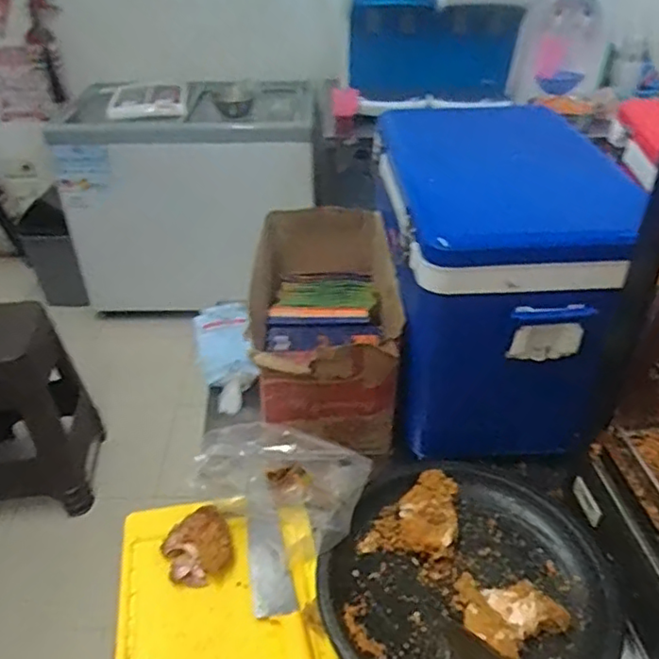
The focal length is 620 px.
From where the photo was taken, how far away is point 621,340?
27.88 inches

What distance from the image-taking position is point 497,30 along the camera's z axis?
81.27 inches

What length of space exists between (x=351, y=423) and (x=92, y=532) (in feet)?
3.839

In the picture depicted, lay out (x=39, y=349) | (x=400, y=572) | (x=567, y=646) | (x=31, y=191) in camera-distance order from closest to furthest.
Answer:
(x=567, y=646) < (x=400, y=572) < (x=39, y=349) < (x=31, y=191)

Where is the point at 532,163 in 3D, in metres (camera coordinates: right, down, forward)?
(0.335, -0.274, 1.018)

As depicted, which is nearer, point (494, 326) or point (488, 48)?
point (494, 326)

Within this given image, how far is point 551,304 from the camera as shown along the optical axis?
755 millimetres

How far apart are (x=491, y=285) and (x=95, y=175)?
5.935 feet

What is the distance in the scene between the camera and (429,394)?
867mm

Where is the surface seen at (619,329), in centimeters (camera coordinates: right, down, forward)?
(33.2, 0.1, 70.3)

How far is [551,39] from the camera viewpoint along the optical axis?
2.118 metres

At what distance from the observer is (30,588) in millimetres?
1682

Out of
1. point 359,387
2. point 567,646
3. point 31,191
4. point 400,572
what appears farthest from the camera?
point 31,191

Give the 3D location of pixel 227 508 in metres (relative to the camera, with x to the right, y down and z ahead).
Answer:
(-0.134, 0.233, 0.803)

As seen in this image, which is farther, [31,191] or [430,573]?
[31,191]

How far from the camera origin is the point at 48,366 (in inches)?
64.56

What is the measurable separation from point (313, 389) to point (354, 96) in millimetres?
1509

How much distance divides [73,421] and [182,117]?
134.5 centimetres

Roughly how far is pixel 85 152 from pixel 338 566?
5.727 feet

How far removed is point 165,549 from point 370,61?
1.871 metres

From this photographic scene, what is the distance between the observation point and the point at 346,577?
2.461 ft

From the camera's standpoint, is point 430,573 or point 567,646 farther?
point 430,573

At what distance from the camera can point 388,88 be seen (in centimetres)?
222.6
